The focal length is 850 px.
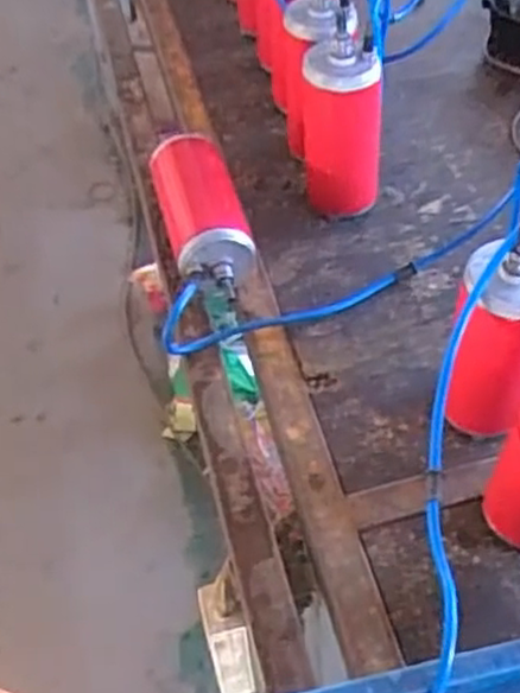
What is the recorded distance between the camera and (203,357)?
0.782 metres

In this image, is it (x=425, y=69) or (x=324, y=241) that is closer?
(x=324, y=241)

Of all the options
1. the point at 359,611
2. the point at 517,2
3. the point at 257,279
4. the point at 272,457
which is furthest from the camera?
the point at 272,457

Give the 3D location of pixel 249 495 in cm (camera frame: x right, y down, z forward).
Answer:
(-0.7, 12.1, 69.2)

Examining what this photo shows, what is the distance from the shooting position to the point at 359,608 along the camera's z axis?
630mm

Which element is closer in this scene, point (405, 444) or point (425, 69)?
point (405, 444)

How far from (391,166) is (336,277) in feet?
0.637

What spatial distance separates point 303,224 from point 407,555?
0.394 metres

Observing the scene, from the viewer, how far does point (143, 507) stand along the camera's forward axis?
1.615m

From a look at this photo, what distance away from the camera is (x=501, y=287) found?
598 millimetres

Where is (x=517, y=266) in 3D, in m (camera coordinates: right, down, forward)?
(0.185, -0.058, 0.594)

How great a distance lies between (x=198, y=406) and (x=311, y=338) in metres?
0.122

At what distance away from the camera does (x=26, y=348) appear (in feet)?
6.123

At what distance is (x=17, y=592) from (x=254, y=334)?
0.934m

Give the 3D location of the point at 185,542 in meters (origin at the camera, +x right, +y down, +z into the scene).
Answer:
(-0.128, 0.352, 1.535)

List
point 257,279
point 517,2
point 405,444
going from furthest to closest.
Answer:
point 517,2 > point 257,279 > point 405,444

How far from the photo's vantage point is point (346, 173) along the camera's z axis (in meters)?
1.001

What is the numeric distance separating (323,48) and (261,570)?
47.9cm

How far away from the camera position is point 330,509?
26.96 inches

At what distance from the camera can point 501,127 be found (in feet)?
3.224

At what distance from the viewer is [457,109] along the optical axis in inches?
41.30

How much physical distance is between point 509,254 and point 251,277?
0.308 m

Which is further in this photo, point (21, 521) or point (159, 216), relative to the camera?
point (21, 521)
